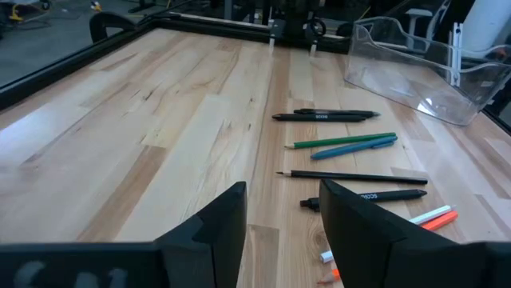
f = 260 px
Would pushing the orange-red pencil at (439, 222) away from the green pencil at (306, 144) send it rightward in this image? Answer: yes
Shove the teal-blue pen at (384, 142) toward the green pencil at (306, 144): does it go left or right in this picture? Answer: left
Towing the orange-red pencil at (439, 222) and the black pen at (281, 117) away from the lens together, is the black pen at (281, 117) the trailing one? Answer: no
Counting pixel columns from the left edge, does the teal-blue pen at (384, 142) come before the middle column? Answer: no
Would a gripper entering from the right border of the photo reach the orange-red pencil at (439, 222) sooner than one entering from the left border? Answer: yes
